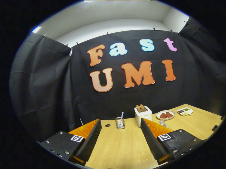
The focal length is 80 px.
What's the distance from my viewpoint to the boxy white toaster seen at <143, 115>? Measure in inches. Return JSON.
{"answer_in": 18.4}
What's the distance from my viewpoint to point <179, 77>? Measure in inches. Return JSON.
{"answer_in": 26.9}
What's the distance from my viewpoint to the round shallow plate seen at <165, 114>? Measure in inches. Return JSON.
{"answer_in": 21.2}
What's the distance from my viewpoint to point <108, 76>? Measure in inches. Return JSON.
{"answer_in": 33.5}
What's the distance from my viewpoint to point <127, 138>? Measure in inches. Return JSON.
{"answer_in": 15.4}
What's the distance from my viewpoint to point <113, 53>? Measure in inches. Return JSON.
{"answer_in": 33.8}
